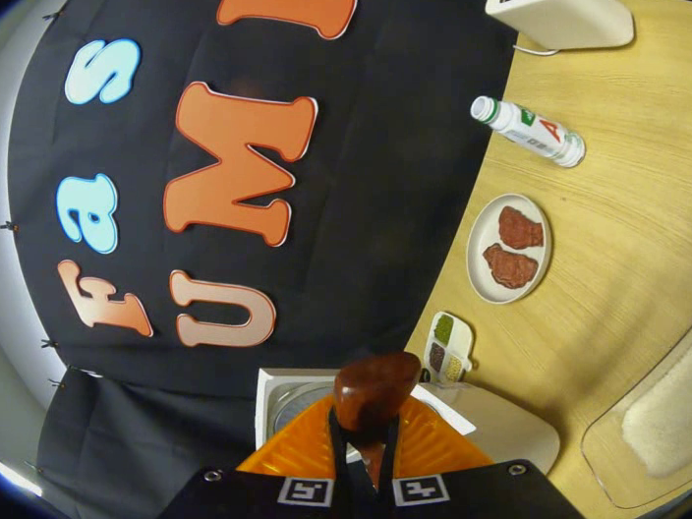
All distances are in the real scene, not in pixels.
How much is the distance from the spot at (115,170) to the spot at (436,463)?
The distance is about 83.4 cm.
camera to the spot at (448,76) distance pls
56.2 cm.
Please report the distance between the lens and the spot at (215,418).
Somewhere near 88.1 cm.
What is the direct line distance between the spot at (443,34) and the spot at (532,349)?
I'd say 74.1 cm.
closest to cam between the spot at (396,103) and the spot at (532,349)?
It's the spot at (532,349).
